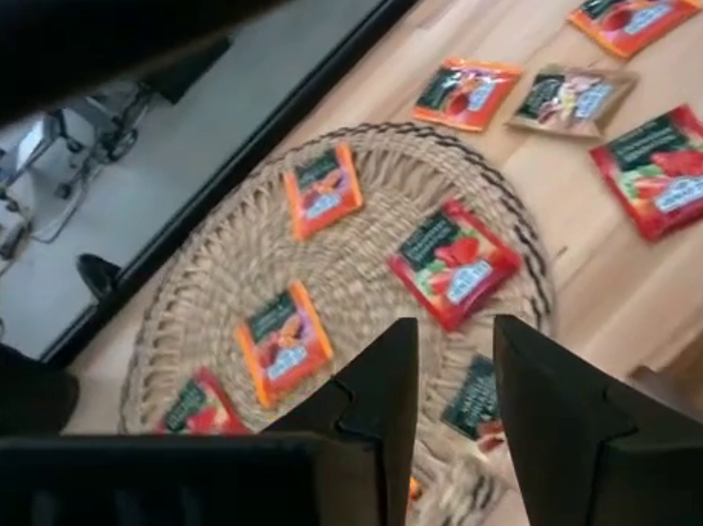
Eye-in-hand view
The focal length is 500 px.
**Numbering the items starting from the image's right edge, which gets number 1, the red-orange sachet near [468, 86] or the orange sachet near [323, 189]?**
The red-orange sachet.

**Which way does the red sachet near [674, 175] travel if it's shoved inward, toward the photo's middle, left or right?**
Left.

**Would 'it's to the right of the orange sachet near [323, 189]' be a correct hint for locating the red-orange sachet near [468, 86] in this photo?**
Yes.

**Is less or more of the red sachet near [674, 175] found on the photo's right half than on its left half?**
More.

**If the photo were rotated 90 degrees clockwise, which would be further right: the red-orange sachet near [468, 86] or the orange sachet near [323, 189]?**
The red-orange sachet.

